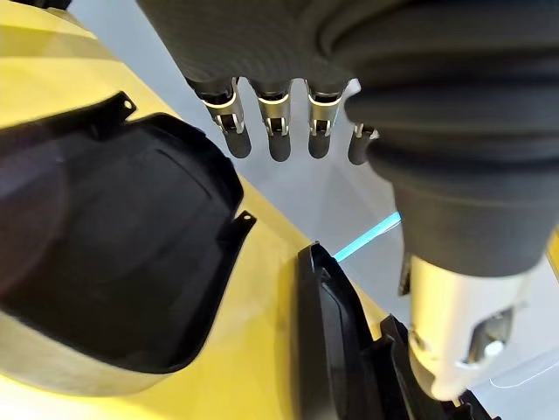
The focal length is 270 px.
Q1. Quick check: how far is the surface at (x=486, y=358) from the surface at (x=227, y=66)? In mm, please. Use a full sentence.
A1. The actual distance between the surface at (x=486, y=358) and the surface at (x=227, y=66) is close to 108 millimetres.

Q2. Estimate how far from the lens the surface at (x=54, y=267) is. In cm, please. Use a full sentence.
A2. From the viewpoint of this photo, the surface at (x=54, y=267) is 16.2 centimetres away.

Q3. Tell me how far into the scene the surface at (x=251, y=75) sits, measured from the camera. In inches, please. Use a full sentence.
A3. Seen from the camera, the surface at (x=251, y=75) lies at a depth of 3.2 inches.

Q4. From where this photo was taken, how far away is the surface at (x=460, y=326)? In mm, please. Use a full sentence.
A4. Relative to the camera, the surface at (x=460, y=326) sits at a depth of 69 millimetres.

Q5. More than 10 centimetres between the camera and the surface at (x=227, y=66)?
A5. nope

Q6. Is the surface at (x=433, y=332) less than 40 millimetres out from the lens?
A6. nope

